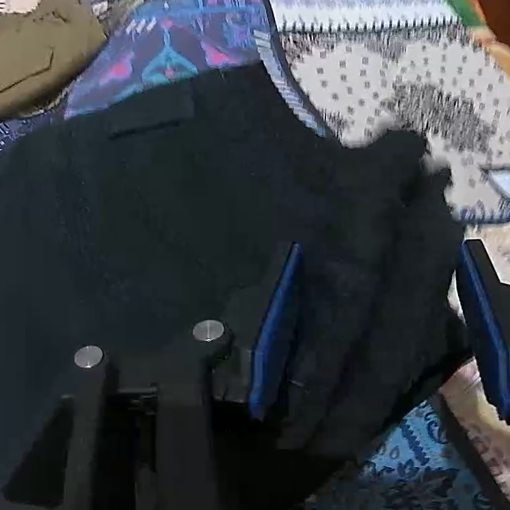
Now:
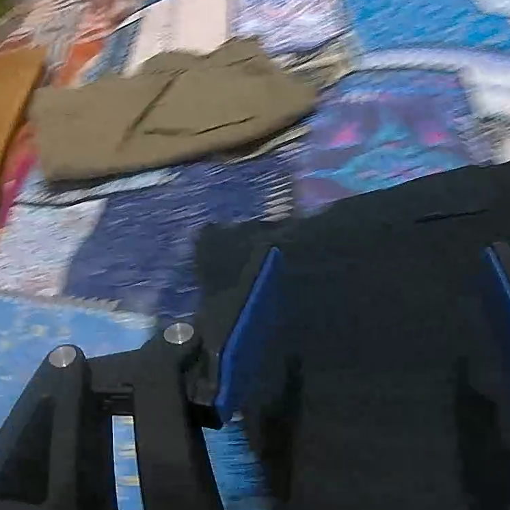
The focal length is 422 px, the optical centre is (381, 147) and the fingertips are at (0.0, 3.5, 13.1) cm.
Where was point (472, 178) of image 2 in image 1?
[201, 86]
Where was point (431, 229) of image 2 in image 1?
[126, 145]
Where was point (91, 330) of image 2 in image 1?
out of view
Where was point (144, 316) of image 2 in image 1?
out of view
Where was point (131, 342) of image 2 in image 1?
out of view
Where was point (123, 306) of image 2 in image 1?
out of view
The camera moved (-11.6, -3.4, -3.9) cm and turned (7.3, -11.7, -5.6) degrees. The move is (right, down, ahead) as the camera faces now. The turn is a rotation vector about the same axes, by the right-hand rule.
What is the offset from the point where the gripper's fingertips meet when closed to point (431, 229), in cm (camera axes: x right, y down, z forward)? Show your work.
In image 1: (126, 145)
Lens distortion: too large to triangulate
Depth by eye ≈ 23.7 cm
Right of the camera = (x - centre x) · depth / focal length = (431 - 381) · 23.7 / 422 = 2.8 cm
Down from the camera = (y - centre y) · depth / focal length = (229 - 147) · 23.7 / 422 = 4.6 cm
Offset = (right, down, depth) - fingertips = (2.8, 4.6, 23.7) - (0.0, 3.5, 13.1) = (2.8, 1.1, 10.6) cm
Between the fingers? no
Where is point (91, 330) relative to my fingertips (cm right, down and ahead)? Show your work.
In image 1: out of view, so can't triangulate
Depth by eye ≈ 22.8 cm
Right of the camera ≈ -20.9 cm
Down from the camera ≈ 13.2 cm
Offset = (right, down, depth) - fingertips = (-20.9, 13.2, 22.8) - (0.0, 3.5, 13.1) = (-20.9, 9.7, 9.7) cm
Between the fingers? no
